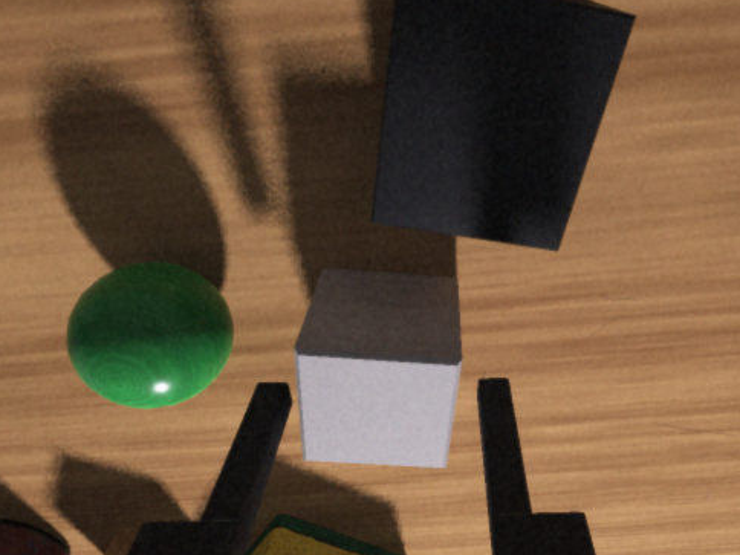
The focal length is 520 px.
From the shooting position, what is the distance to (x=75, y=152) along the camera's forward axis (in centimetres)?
16.2

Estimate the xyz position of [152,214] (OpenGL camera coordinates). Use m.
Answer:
(-0.063, 0.018, -0.170)

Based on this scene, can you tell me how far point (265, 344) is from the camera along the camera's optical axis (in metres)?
0.192

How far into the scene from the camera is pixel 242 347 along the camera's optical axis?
0.194 meters

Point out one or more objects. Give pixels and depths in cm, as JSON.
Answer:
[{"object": "block", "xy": [379, 369], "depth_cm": 13.6}, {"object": "ball", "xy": [150, 335], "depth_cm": 14.6}]

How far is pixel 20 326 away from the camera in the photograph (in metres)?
0.199

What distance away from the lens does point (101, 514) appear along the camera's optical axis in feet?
0.836

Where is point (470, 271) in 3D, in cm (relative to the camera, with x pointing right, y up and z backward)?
(3.3, 0.2, -16.7)

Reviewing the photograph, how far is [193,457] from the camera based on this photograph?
0.228 meters

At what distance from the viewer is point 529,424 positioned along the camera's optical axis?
0.653ft

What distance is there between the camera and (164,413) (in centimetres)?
21.6
